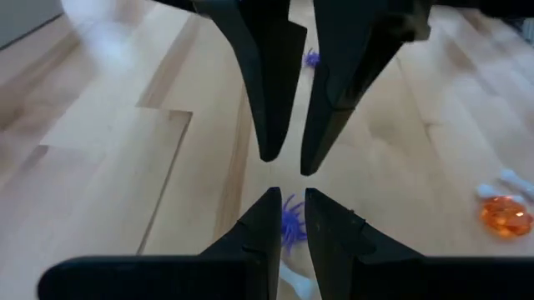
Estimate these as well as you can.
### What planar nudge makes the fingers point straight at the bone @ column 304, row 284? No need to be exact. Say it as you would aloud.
zero inches to the right, two inches down

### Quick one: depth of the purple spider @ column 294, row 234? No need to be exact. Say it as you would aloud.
six inches

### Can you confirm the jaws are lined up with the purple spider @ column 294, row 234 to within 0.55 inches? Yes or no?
no

